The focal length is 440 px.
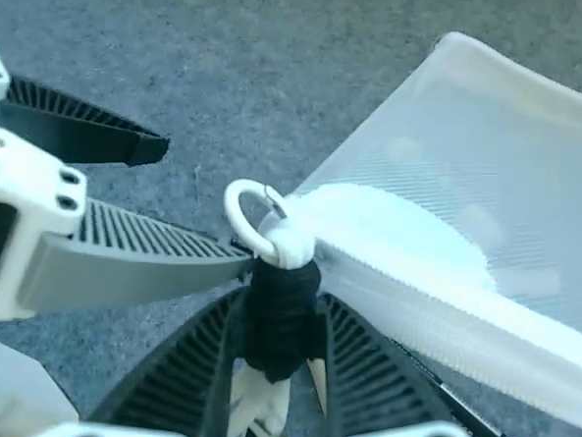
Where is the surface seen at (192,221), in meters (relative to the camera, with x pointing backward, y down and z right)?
(-0.276, 0.002, -0.061)

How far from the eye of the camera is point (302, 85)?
0.335m

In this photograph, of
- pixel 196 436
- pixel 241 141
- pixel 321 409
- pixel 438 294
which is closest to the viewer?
pixel 196 436

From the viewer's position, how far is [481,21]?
0.347m

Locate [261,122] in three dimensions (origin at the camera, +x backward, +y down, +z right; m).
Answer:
(-0.318, -0.069, -0.021)

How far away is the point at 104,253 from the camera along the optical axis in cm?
11.3

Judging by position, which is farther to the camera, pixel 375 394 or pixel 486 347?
pixel 486 347

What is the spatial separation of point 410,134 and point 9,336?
264 millimetres

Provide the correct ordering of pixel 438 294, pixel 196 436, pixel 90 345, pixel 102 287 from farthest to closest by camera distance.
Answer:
pixel 90 345, pixel 438 294, pixel 102 287, pixel 196 436

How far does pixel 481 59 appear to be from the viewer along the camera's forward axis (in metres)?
0.312

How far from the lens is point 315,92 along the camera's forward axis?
328 mm

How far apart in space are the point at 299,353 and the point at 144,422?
5.0 cm

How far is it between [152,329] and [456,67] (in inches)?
10.41

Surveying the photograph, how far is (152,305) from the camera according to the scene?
0.248 metres

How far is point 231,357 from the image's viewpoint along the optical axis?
107 millimetres

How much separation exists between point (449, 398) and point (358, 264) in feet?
0.304

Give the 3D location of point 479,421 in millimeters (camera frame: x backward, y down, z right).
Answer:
(-185, 86, 79)

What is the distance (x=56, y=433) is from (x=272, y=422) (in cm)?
7.1

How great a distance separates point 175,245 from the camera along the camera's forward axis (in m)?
0.136

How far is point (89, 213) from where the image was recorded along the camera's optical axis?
4.92 inches

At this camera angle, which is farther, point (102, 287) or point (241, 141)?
point (241, 141)

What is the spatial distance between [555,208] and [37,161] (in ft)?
0.797
